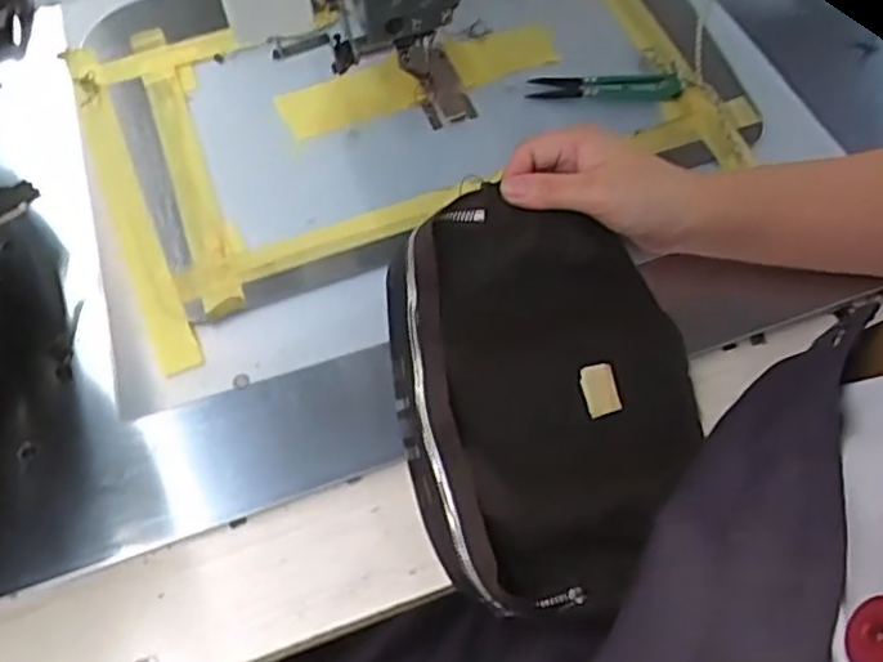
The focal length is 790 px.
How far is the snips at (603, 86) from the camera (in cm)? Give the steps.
Edges: (528, 84), (683, 84)
Physical size: about 10.9 cm
Apparent size = 683 - 528 = 155 px
Depth = focal length * physical size / apparent size = 790 * 10.9 / 155 = 55.6 cm
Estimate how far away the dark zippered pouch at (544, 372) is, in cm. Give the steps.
Edges: (495, 185), (582, 611)
Physical size: about 23.4 cm
Apparent size = sqrt((582 - 495)^2 + (611 - 185)^2) = 435 px
Depth = focal length * physical size / apparent size = 790 * 23.4 / 435 = 42.5 cm
